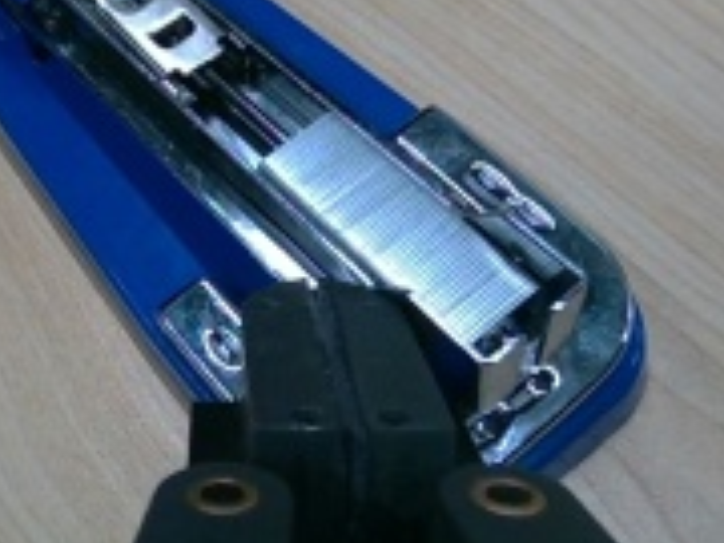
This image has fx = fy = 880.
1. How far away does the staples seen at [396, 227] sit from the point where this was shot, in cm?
approximately 10.9 cm
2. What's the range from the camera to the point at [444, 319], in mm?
approximately 95 mm
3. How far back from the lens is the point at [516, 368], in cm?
approximately 10.6 cm
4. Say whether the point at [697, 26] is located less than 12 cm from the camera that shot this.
no
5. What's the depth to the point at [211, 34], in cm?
approximately 12.8 cm
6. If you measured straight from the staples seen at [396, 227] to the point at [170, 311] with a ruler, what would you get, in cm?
approximately 3.6 cm
